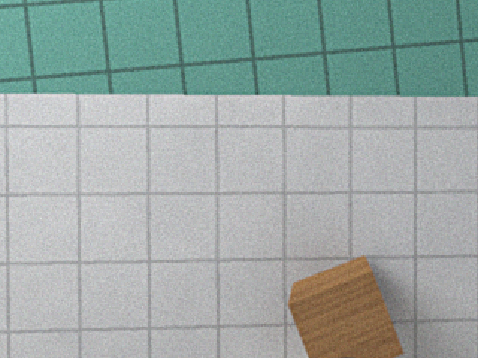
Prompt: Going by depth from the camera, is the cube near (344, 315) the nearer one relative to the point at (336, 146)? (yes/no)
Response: Yes.

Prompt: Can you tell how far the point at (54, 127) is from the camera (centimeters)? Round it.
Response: ~22 cm.

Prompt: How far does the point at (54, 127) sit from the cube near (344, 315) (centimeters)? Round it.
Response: ~14 cm.

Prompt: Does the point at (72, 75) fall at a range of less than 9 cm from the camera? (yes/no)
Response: No.

